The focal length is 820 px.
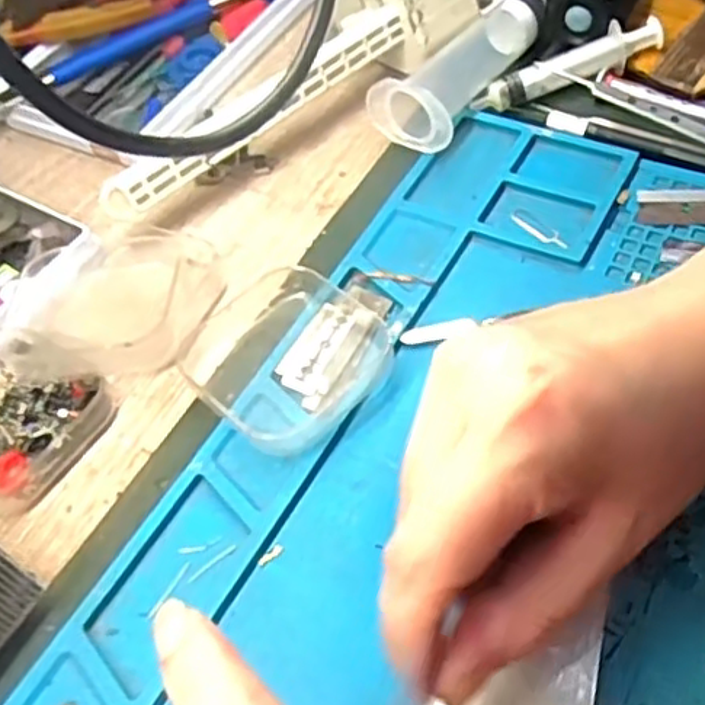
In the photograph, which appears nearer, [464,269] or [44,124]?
[464,269]

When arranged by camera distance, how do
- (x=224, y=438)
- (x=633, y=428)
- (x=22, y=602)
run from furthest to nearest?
(x=224, y=438)
(x=22, y=602)
(x=633, y=428)

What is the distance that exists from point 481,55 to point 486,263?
0.129 m

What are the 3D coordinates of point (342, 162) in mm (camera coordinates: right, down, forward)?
(-3, -87, 389)

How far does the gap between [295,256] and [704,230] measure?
16.8cm

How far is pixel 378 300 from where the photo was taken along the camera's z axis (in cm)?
32.3

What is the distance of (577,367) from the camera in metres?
0.188

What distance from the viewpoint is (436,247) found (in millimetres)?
335

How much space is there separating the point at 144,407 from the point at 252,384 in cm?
4.5

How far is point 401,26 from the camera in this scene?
1.286ft

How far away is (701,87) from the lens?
0.366 meters

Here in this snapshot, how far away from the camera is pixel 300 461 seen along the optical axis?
28.3 cm

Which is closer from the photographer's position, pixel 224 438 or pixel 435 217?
pixel 224 438

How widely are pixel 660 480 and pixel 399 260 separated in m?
0.163

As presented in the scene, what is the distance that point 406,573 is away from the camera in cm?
18.6

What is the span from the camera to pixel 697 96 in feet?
1.199

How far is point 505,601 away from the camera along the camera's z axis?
19.9 cm

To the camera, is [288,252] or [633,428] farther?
[288,252]

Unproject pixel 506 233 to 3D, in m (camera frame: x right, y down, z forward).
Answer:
(0.064, -0.048, 0.335)

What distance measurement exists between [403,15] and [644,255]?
0.537 feet

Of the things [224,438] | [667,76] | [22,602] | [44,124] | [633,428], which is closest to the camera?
[633,428]

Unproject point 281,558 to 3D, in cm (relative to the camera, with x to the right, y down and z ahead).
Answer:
(-2.2, 6.7, 26.7)

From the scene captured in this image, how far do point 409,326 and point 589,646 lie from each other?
135 mm
